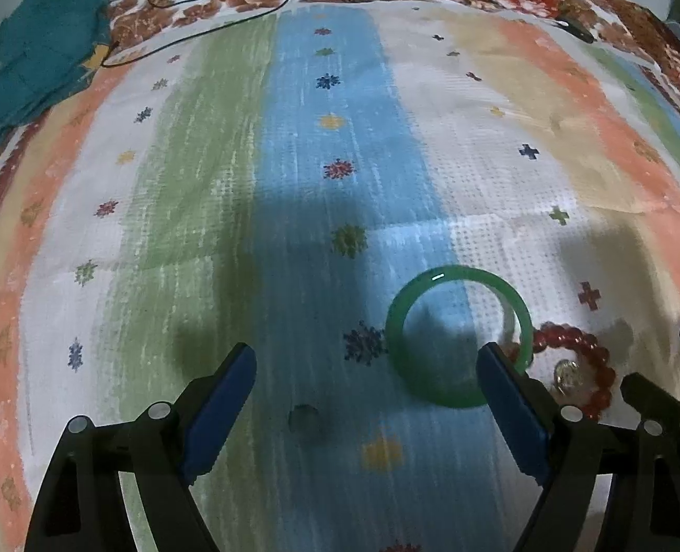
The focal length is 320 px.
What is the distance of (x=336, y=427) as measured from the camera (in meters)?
0.142

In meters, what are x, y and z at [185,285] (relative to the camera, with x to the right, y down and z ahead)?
(-0.092, 0.006, 0.175)

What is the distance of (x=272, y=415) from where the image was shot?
0.145 m

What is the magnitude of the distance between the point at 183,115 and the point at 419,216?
9.06 inches

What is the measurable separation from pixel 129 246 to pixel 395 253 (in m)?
0.177

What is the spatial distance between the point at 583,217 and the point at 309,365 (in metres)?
0.206

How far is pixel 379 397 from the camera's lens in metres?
0.147

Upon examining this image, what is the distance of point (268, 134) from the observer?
22.4 cm

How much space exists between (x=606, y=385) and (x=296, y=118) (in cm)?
28.7

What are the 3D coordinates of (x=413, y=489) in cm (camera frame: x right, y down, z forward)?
(3.3, 10.4, 12.7)

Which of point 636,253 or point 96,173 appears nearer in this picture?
point 636,253

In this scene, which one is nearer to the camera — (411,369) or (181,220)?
(411,369)

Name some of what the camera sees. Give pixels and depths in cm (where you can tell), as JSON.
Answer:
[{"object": "teal cloth", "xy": [31, 60]}, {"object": "silver trinket", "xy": [568, 374], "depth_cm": 14.0}, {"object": "green bangle", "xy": [398, 337]}, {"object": "red bead bracelet", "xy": [583, 342]}, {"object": "striped cloth", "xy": [308, 154], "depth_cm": 21.2}, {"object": "small silver ring", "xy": [304, 419]}]

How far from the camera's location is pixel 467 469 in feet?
0.422

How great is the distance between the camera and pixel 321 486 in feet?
0.424

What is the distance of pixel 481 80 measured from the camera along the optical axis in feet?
0.818

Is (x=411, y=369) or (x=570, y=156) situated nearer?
(x=411, y=369)

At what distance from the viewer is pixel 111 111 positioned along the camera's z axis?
0.264 m
